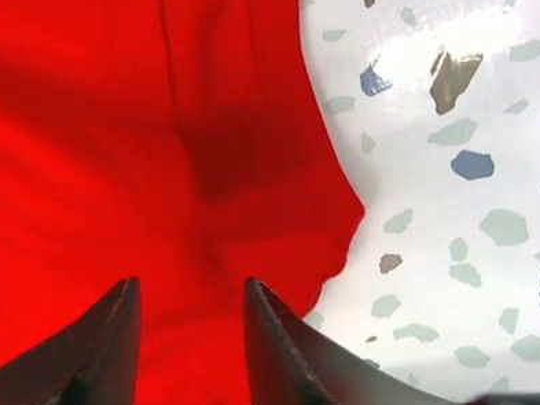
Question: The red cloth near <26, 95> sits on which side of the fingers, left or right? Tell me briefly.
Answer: Should be left.

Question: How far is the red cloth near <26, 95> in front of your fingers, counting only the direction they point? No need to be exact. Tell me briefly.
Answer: Around 104 millimeters forward.

